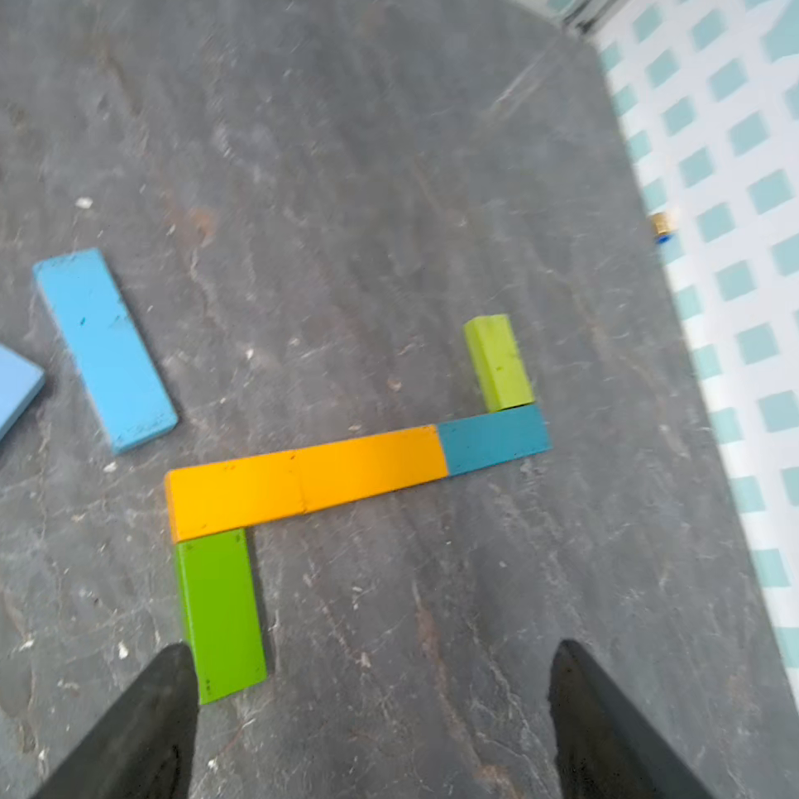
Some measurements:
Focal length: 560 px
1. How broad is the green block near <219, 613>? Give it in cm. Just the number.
3
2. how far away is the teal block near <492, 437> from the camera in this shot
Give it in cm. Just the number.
35
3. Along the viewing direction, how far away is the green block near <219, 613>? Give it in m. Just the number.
0.24
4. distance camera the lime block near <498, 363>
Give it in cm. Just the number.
37
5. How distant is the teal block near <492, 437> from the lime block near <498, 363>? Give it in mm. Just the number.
51
